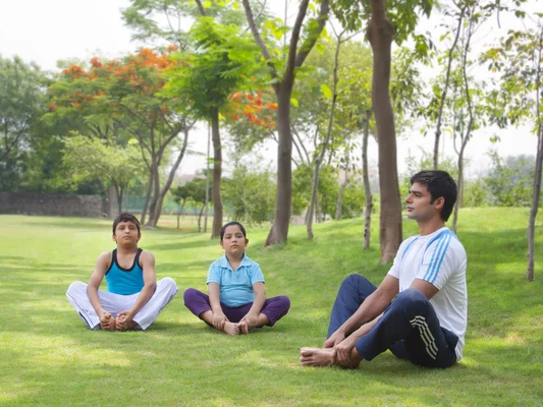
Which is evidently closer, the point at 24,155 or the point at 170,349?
the point at 170,349

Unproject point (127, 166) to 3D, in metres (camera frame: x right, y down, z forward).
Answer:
(-9.68, -2.51, 49.93)

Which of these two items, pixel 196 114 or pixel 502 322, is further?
pixel 196 114

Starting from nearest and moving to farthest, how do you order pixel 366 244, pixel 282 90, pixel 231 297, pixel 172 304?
pixel 231 297, pixel 172 304, pixel 366 244, pixel 282 90

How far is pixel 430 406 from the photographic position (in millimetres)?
3915

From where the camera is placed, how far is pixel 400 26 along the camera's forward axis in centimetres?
1246

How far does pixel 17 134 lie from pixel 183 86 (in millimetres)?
45010

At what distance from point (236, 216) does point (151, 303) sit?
31562 millimetres

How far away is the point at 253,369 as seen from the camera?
4854 millimetres

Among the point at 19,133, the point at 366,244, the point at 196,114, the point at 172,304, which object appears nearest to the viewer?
the point at 172,304

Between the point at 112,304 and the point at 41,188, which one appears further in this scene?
the point at 41,188

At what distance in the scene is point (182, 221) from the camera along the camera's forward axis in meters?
58.3

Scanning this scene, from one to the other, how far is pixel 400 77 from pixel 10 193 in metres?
55.3

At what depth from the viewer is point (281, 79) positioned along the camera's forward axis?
1693 centimetres

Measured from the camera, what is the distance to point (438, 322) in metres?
4.60

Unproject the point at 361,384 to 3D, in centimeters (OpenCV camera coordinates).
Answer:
(53, 107, 442)

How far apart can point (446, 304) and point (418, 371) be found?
479mm

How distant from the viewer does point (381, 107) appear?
1136 centimetres

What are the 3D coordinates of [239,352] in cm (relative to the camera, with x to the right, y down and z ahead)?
(-24, 111, 553)

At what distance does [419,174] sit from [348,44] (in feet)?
112

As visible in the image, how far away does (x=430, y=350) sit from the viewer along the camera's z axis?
187 inches

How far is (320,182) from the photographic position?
115 feet

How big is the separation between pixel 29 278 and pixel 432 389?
882 cm
